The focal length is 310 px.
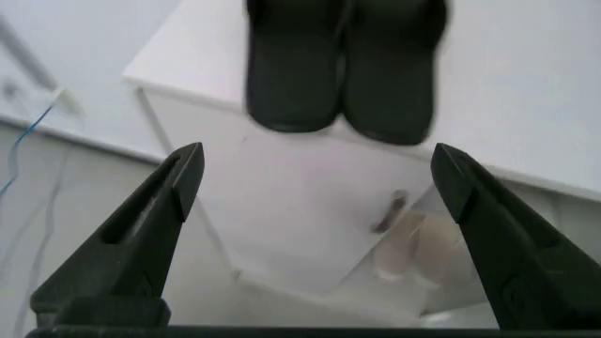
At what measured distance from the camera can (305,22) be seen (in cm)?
26.8

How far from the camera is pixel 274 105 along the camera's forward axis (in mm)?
232

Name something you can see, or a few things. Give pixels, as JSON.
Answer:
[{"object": "black slippers", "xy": [343, 67]}]

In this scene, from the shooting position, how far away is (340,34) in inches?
10.42

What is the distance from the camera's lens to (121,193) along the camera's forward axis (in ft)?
3.032

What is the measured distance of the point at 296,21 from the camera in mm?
268

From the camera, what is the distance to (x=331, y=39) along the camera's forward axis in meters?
0.261

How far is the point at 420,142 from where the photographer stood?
9.07 inches

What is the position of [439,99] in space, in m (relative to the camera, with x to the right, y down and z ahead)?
(0.123, -0.061, 0.265)

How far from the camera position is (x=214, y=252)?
0.890 meters

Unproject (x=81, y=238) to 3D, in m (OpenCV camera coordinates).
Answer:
(-0.647, 0.206, 0.914)
